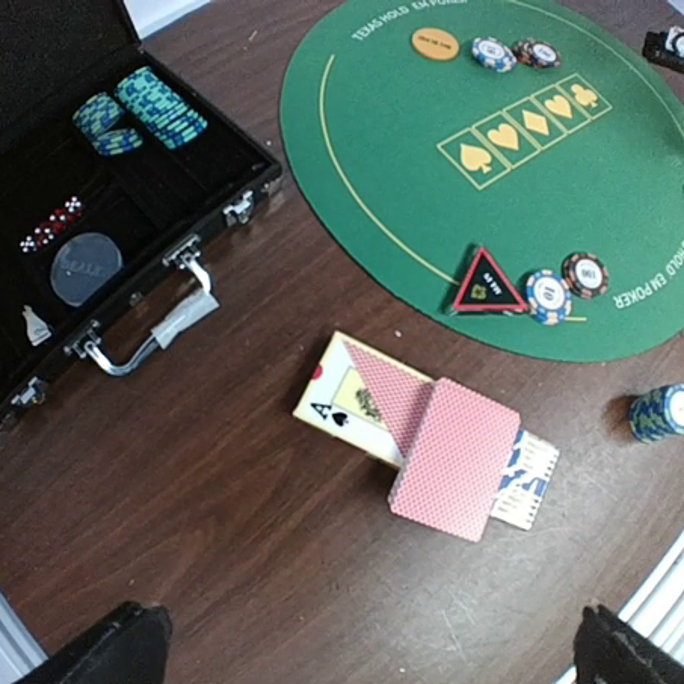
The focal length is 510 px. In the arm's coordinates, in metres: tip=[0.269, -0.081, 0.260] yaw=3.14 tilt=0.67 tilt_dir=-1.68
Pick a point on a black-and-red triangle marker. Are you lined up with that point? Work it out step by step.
Black-and-red triangle marker: pixel (488, 290)
Going straight down, the gripper lands at: (332, 542)
Offset right in the picture ≈ 0.116 m
Offset up in the picture ≈ 0.184 m
Picture right, in the arm's axes = (cos(yaw), sin(yaw)) = (cos(3.14), sin(3.14)) = (-1.000, 0.002)
Picture up, in the arm's axes = (-sin(yaw), cos(yaw)) = (-0.002, -1.000)
Move = offset right × picture right + offset up × picture up = 0.116 × (-1.000, 0.002) + 0.184 × (-0.002, -1.000) = (-0.116, -0.184) m
New position = tip + move = (0.269, -0.081) + (-0.116, -0.184) = (0.153, -0.265) m
Length of the move = √((-0.116)² + (-0.184)²) = 0.218 m
Lined up (within 0.02 m)? 0.218 ≥ 0.02, so no
